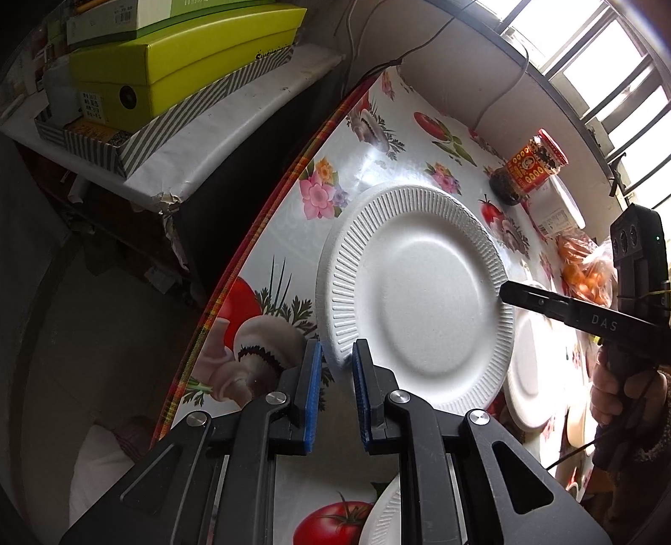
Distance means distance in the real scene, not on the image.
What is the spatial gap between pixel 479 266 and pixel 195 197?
0.870 ft

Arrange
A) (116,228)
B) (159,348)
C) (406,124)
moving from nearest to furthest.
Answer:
(406,124) → (116,228) → (159,348)

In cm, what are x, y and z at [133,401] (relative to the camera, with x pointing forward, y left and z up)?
(46.1, 52.7, -33.0)

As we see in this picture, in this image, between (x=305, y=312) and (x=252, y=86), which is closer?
(x=305, y=312)

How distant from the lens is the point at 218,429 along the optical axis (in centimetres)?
6.5

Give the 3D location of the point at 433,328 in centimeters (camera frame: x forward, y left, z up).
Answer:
(16.2, -6.5, -3.7)

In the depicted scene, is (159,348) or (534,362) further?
(159,348)

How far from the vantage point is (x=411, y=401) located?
74 millimetres

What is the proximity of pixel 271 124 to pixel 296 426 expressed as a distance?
325 mm

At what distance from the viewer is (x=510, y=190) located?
322mm

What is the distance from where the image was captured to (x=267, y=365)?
0.474 feet

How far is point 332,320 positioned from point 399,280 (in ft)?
0.19

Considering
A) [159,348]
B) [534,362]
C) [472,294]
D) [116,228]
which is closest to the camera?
[472,294]

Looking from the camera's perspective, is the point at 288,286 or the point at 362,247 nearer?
the point at 362,247

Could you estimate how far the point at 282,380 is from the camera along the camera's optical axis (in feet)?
0.30

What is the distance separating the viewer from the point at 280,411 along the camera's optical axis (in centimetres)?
7.3

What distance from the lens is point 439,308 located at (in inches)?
6.62

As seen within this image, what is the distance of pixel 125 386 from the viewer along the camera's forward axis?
1.530ft

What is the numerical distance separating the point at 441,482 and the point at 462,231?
18.4 centimetres

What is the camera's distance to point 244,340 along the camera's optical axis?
0.464ft

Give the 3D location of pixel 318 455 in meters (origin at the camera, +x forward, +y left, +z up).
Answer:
(0.132, 0.010, -0.114)

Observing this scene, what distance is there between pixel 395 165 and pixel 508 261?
184 mm

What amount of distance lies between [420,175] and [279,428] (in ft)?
0.93
